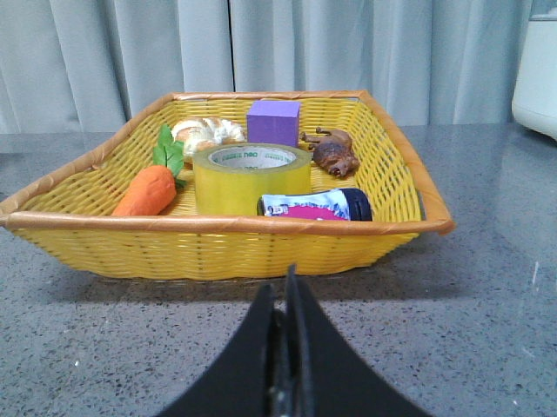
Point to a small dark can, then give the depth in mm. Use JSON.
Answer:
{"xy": [318, 206], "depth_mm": 304}

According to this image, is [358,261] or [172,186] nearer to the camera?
[358,261]

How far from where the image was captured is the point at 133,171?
450 millimetres

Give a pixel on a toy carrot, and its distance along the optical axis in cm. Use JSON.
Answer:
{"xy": [146, 190], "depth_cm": 38.4}

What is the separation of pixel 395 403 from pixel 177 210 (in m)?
0.37

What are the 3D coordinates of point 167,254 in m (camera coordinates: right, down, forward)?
(-0.070, 0.036, 0.276)

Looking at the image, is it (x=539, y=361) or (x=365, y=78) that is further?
(x=365, y=78)

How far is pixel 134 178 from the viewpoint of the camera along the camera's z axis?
405 mm

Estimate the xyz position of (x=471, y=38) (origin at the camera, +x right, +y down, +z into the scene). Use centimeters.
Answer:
(31.6, -25.9, 70.0)

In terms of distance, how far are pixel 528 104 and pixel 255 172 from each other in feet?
1.54

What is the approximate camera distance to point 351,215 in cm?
30.2

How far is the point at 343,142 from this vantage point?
20.18 inches

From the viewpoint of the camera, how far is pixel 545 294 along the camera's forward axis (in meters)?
0.28

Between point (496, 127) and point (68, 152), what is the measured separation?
2.272 ft

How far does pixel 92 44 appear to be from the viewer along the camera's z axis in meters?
0.72

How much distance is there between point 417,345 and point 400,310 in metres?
0.03

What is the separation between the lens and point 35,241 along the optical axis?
276 mm

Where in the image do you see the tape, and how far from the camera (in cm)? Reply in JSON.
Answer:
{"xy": [251, 176], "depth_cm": 35.3}

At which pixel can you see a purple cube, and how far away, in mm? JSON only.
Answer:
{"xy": [274, 122], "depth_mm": 506}

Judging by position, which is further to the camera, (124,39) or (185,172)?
(124,39)

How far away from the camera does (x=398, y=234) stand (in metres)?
0.26
